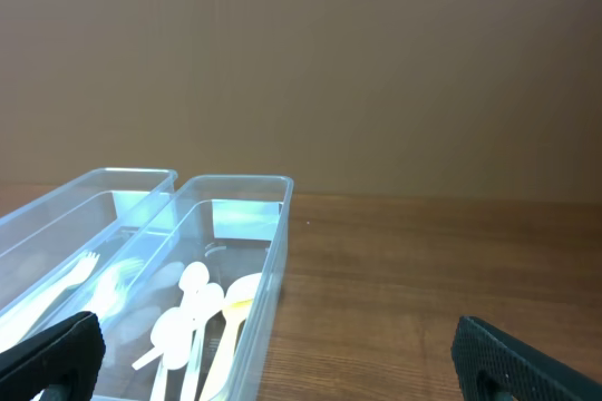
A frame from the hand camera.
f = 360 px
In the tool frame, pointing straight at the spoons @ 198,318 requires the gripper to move down.
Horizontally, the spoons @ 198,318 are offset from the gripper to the left.
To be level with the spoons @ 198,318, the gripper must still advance 200 millimetres.
